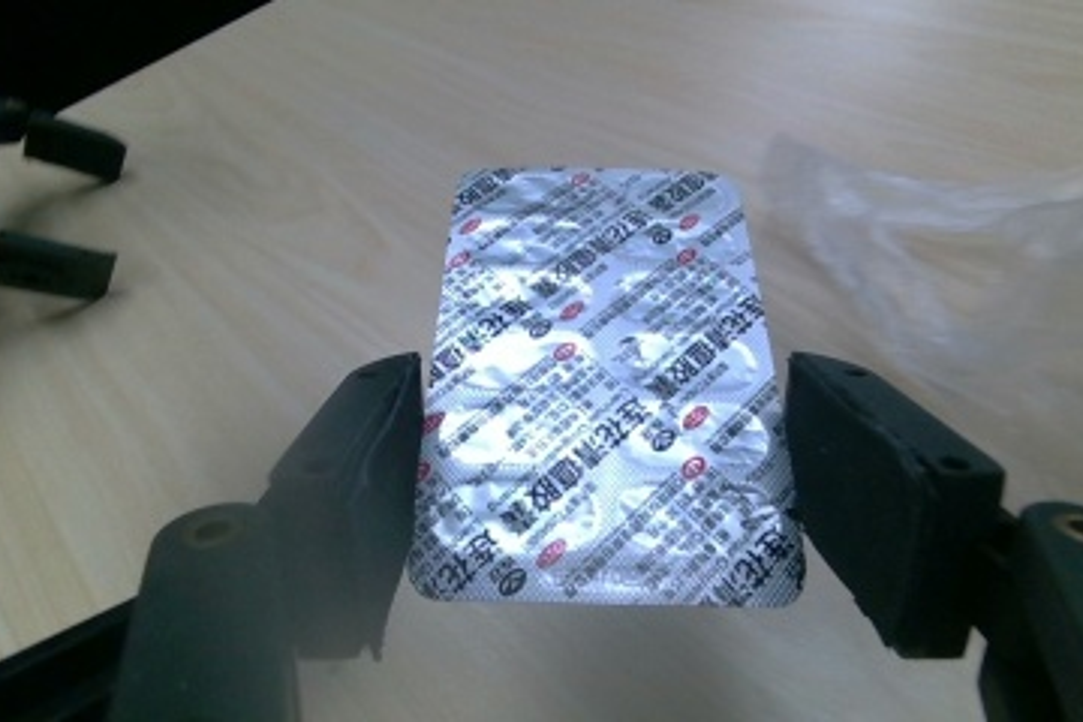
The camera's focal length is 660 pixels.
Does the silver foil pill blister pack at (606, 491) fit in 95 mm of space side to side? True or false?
True
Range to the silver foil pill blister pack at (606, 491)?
0.090 m
